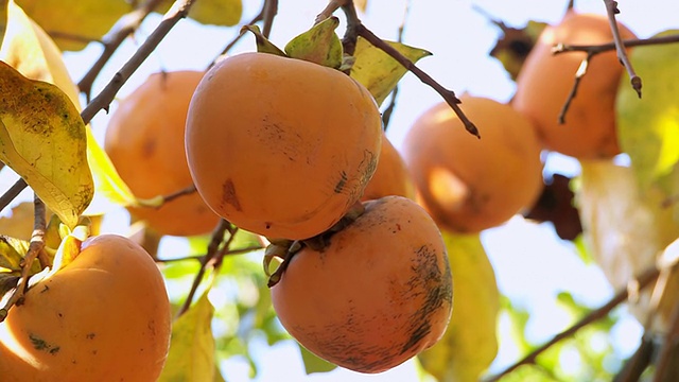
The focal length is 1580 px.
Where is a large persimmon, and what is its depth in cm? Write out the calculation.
Pixel: (281, 142)
Edge pixels: (190, 115), (372, 172)
Size in the image = √((372 - 190)² + (172 - 115)²) = 191 px
Physical size ≈ 6.8 cm
Depth = focal length × physical size / size in the image = 1580 × 6.8 / 191 = 56.3 cm
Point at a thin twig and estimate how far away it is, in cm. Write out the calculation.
Pixel: (421, 76)
Edge pixels: (360, 24), (480, 135)
Size in the image = √((480 - 360)² + (135 - 24)²) = 163 px
Physical size ≈ 6.4 cm
Depth = focal length × physical size / size in the image = 1580 × 6.4 / 163 = 62.0 cm
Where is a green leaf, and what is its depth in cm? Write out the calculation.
Pixel: (381, 67)
Edge pixels: (352, 76), (429, 52)
Size in the image = √((429 - 352)² + (76 - 52)²) = 81 px
Physical size ≈ 3.4 cm
Depth = focal length × physical size / size in the image = 1580 × 3.4 / 81 = 66.3 cm
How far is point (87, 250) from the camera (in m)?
0.597
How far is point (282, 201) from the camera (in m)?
0.560
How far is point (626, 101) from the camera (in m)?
0.848
